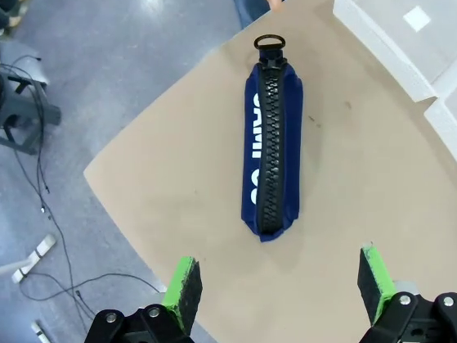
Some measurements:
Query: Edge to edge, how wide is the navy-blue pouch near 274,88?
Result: Something like 7.5 centimeters.
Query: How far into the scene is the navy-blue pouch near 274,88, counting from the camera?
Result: The navy-blue pouch near 274,88 sits about 31.8 centimeters away.
